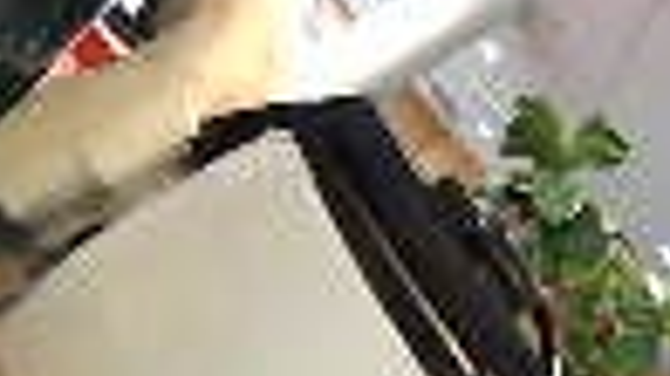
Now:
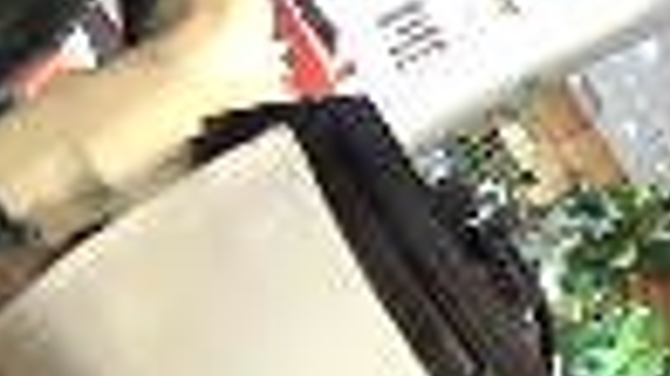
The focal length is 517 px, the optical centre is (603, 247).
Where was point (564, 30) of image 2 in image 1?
[406, 33]
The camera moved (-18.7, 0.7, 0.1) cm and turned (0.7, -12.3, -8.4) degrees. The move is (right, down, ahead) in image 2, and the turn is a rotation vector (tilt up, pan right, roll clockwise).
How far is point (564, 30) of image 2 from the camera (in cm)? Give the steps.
Match in image 1: (406, 33)
Lens distortion: too large to triangulate
Depth by eye ≈ 304.5 cm
